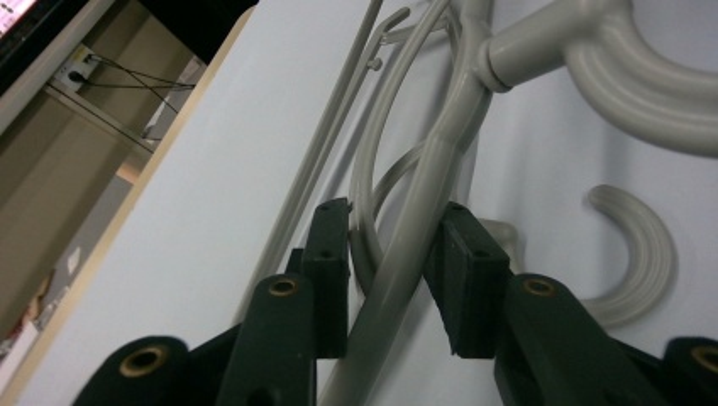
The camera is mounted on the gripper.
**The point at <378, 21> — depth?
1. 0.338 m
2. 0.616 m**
1.

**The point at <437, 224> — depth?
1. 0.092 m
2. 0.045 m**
1.

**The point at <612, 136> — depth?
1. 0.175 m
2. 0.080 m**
1.

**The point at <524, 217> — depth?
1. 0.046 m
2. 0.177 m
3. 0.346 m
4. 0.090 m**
2.

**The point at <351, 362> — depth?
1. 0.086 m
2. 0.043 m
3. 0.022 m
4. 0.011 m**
1.

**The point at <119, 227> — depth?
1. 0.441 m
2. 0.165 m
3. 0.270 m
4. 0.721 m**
1.

